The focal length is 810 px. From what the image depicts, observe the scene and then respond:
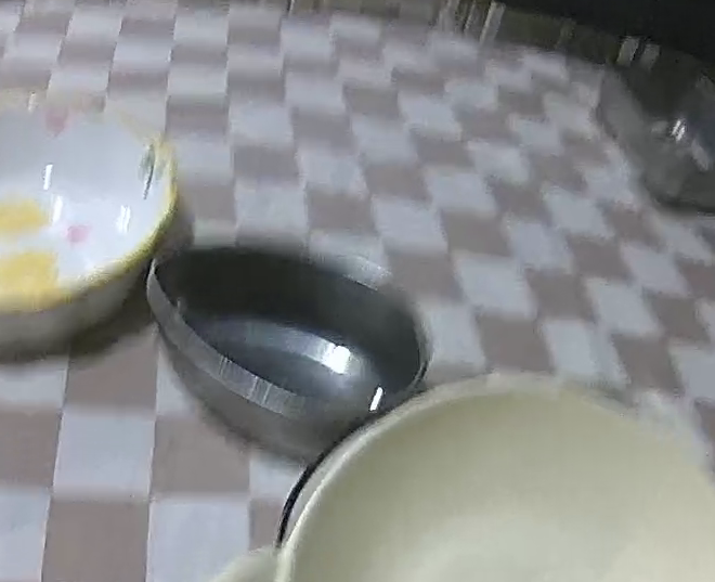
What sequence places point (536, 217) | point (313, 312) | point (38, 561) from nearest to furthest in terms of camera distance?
point (38, 561) < point (313, 312) < point (536, 217)

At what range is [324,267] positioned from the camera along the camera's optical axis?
1.145 feet

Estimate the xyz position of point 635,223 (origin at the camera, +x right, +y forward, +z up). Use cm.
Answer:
(18.0, 50.6, 4.7)

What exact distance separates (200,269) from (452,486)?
141 millimetres

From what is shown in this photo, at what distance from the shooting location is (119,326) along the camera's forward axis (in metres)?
0.35

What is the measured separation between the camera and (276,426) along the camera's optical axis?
0.988 feet

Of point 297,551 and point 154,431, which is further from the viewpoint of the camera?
point 154,431

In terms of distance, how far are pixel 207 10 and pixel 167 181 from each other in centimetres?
27.7

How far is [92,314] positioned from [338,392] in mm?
112

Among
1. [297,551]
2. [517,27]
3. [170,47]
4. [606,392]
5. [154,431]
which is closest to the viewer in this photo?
[297,551]

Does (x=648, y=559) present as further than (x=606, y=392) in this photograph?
No

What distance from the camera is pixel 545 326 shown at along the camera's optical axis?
41.4 cm

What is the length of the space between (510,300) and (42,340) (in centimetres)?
23.6

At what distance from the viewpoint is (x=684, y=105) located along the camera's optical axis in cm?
60.5

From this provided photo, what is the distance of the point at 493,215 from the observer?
0.48m

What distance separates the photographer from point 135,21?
0.56m

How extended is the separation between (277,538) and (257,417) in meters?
0.05

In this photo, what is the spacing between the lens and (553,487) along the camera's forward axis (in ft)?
0.97

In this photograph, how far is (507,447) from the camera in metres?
0.29

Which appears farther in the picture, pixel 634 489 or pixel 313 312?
pixel 313 312

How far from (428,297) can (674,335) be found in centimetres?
14.7

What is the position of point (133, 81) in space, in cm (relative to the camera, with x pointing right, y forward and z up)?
(-14.4, 50.4, 13.9)

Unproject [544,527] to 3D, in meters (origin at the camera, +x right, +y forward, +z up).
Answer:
(0.072, 0.292, -0.088)
